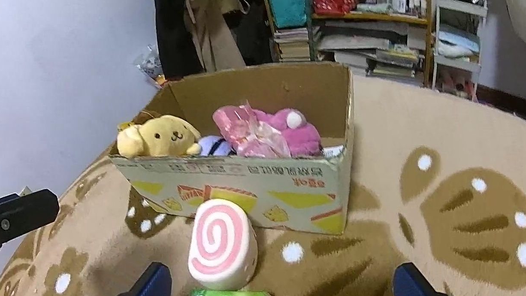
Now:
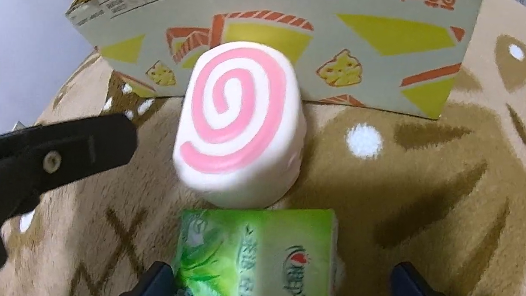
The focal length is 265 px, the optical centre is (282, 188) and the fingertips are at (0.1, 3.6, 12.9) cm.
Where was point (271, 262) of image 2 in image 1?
out of view
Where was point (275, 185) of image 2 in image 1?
[239, 280]
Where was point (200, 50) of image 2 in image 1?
[198, 199]
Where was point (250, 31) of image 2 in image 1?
[224, 194]
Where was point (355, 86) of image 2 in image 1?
[285, 221]
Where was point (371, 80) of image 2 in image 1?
[293, 218]
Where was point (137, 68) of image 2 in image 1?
[157, 197]
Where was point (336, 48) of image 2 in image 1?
[271, 204]
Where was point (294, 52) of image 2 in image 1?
[248, 206]
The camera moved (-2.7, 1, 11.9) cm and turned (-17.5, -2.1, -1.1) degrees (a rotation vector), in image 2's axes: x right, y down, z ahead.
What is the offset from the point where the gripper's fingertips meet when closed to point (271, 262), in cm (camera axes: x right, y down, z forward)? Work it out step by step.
Same point in image 1: out of view, so can't triangulate
Depth by eye ≈ 10.1 cm
Right of the camera = (x - centre x) × depth / focal length = (271 - 282) × 10.1 / 265 = -0.4 cm
Down from the camera = (y - centre y) × depth / focal length = (262 - 188) × 10.1 / 265 = 2.8 cm
From the fingertips = (right, down, depth) - fingertips = (-0.4, 2.8, 10.1) - (0.1, 3.6, 12.9) = (-0.5, -0.8, -2.8) cm
Between the fingers? maybe
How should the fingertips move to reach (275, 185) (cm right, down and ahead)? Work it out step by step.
Same point in image 1: (239, 280)
Lens distortion: too large to triangulate
Depth by eye ≈ 11.7 cm
Right of the camera = (x - centre x) × depth / focal length = (275 - 282) × 11.7 / 265 = -0.3 cm
Down from the camera = (y - centre y) × depth / focal length = (185 - 188) × 11.7 / 265 = -0.1 cm
From the fingertips = (right, down, depth) - fingertips = (-0.3, -0.1, 11.7) - (0.1, 3.6, 12.9) = (-0.4, -3.7, -1.2) cm
Between the fingers? no
